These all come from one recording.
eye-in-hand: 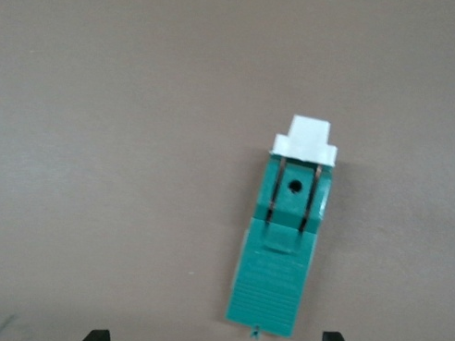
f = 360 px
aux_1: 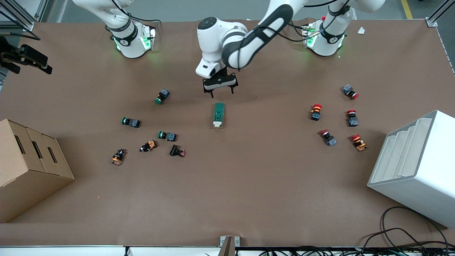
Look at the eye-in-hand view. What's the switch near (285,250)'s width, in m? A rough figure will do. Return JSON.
{"estimate_m": 0.04}
